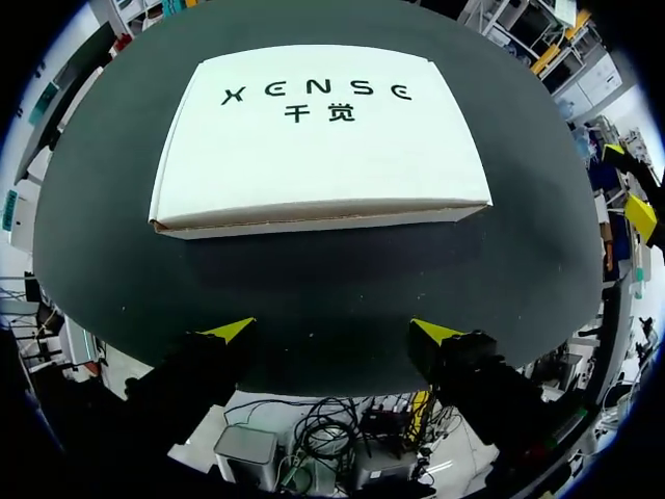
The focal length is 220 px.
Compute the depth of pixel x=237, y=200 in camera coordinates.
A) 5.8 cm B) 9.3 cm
B) 9.3 cm

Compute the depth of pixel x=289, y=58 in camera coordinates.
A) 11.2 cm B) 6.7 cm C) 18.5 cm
A) 11.2 cm

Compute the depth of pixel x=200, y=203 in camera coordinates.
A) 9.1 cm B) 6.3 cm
A) 9.1 cm

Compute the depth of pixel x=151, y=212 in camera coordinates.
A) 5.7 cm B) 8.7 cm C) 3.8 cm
B) 8.7 cm

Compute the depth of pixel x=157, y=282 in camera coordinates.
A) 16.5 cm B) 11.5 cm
B) 11.5 cm

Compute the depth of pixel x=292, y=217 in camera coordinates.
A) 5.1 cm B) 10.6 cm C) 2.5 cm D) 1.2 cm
B) 10.6 cm

